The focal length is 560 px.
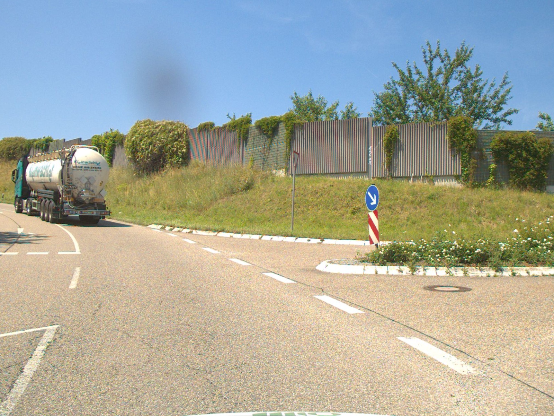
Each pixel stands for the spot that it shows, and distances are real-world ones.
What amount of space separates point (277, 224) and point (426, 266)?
13829 millimetres

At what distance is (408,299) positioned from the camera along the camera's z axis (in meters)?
8.85

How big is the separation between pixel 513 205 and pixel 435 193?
3.45 meters

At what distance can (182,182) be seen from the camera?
37296 millimetres

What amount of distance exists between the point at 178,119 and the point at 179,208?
14512mm

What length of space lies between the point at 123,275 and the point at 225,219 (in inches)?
674

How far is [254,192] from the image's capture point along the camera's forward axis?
31.1m

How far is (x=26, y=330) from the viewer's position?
662 centimetres

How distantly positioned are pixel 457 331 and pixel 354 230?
14.2 meters

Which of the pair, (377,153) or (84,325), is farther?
(377,153)

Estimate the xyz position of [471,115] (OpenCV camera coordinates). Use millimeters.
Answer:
(11414, -5184, 33083)

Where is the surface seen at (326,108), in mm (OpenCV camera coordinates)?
(3671, -7016, 41510)

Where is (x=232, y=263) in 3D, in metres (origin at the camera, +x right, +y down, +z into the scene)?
(-1.09, 1.28, 13.51)

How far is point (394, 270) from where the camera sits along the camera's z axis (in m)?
12.0

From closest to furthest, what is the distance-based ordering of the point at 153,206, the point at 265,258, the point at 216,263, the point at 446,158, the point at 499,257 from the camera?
1. the point at 499,257
2. the point at 216,263
3. the point at 265,258
4. the point at 446,158
5. the point at 153,206

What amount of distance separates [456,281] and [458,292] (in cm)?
133

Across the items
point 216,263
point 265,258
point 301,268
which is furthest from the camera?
point 265,258

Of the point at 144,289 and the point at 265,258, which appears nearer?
the point at 144,289

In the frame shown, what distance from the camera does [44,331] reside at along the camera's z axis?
6614 mm

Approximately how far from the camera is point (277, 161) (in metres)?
34.0

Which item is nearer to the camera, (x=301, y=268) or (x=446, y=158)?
(x=301, y=268)

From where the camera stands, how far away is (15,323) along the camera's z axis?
705 cm

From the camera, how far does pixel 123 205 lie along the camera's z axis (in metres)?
40.8
